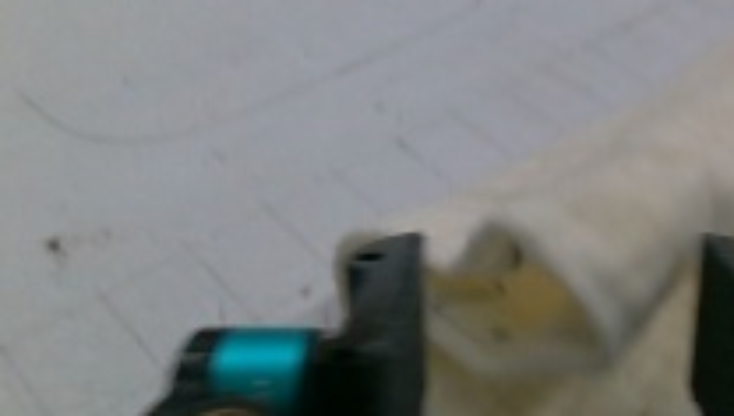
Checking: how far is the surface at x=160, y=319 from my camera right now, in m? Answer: 0.159m.
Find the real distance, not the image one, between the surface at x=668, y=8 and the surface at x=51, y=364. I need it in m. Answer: They're about 0.220m apart.
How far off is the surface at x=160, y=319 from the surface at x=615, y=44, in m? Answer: Looks like 0.164m.
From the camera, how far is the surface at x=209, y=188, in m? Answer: 0.187m.
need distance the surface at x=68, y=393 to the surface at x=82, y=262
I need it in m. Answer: roughly 0.032m
